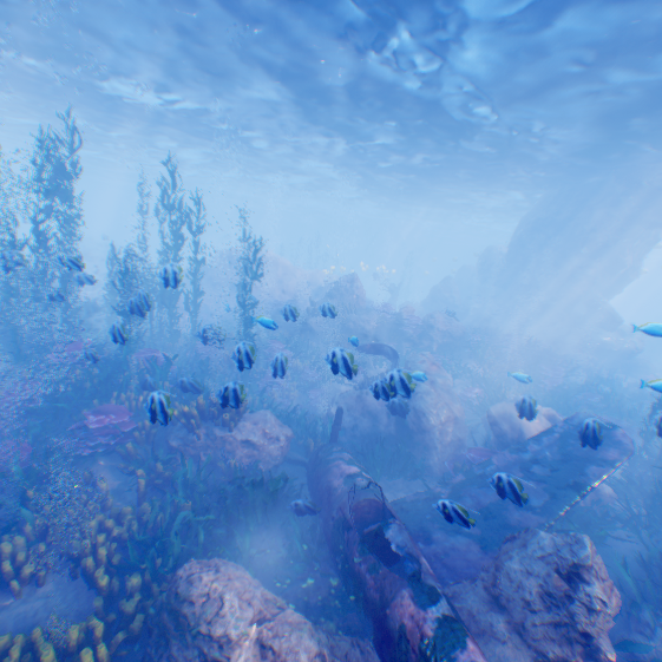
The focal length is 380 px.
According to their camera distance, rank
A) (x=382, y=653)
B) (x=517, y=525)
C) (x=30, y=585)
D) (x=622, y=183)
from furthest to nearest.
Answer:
(x=622, y=183)
(x=517, y=525)
(x=30, y=585)
(x=382, y=653)

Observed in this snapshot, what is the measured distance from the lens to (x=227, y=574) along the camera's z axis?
201 inches

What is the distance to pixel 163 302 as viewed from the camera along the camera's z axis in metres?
16.4

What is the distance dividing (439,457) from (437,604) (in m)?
7.19

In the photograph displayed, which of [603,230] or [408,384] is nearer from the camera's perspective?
[408,384]

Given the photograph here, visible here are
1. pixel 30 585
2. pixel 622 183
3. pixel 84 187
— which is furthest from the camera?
pixel 84 187

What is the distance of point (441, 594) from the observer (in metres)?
4.52

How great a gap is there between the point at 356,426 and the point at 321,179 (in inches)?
1190

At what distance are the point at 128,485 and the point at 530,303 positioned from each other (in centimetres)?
2993

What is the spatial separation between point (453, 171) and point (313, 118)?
12.0m

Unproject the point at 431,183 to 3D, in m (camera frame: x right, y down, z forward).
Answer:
(8.64, -12.57, 32.22)

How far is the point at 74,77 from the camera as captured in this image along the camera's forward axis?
19.4 meters

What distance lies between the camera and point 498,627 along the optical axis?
16.1 ft

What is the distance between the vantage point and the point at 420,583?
4629 millimetres

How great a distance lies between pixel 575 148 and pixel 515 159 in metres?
3.75

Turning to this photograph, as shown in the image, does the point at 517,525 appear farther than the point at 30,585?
Yes

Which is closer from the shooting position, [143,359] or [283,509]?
[283,509]

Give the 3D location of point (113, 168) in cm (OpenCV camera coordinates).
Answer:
(-2636, -1982, 4729)

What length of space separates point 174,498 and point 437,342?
52.7 ft

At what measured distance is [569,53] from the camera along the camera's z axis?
38.3 feet

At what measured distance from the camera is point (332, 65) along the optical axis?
47.7 ft

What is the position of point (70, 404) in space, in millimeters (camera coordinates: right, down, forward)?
(-6962, 1970, 10311)

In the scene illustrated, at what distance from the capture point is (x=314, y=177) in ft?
120
